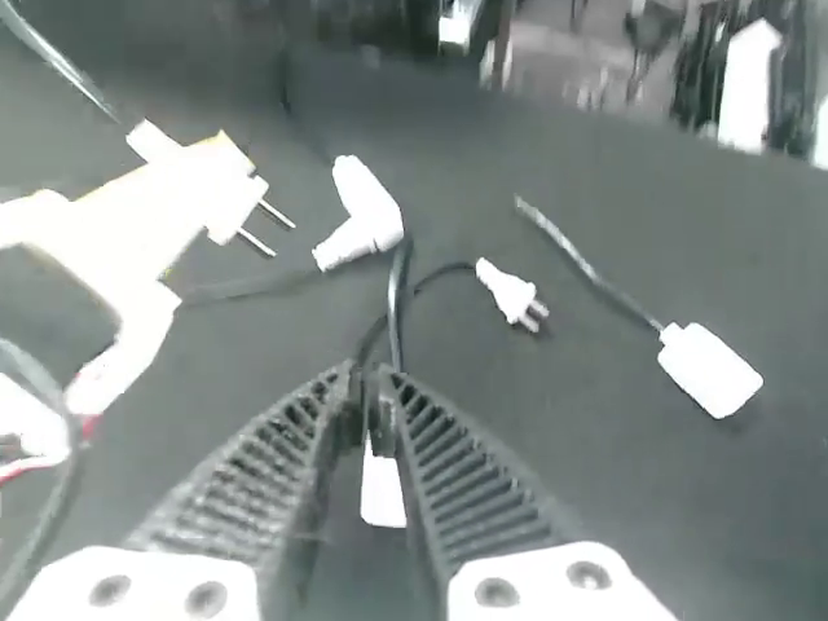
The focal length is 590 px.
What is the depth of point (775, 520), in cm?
32.3
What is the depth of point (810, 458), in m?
0.33
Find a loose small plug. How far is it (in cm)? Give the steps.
Pixel: (511, 291)
Edge pixels: (496, 266), (539, 330)
Span in the image = √((539 - 496)² + (330 - 266)²) = 77 px
Physical span ≈ 4.8 cm
Distance = focal length · physical span / span in the image = 590 · 4.8 / 77 = 36.8 cm
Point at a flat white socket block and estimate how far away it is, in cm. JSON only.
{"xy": [704, 370], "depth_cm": 34.6}
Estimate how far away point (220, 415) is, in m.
0.35
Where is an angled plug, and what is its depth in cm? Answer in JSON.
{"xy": [361, 214], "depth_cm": 36.9}
